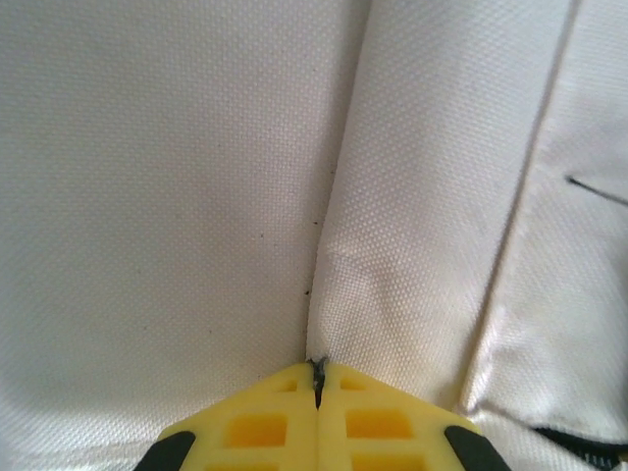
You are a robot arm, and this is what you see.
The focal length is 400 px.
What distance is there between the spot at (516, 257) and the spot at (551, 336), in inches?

1.0

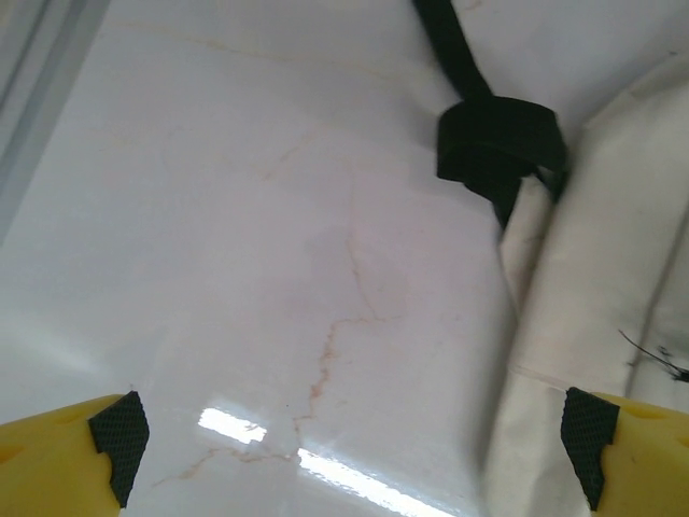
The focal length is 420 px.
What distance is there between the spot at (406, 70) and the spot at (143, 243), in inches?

7.1

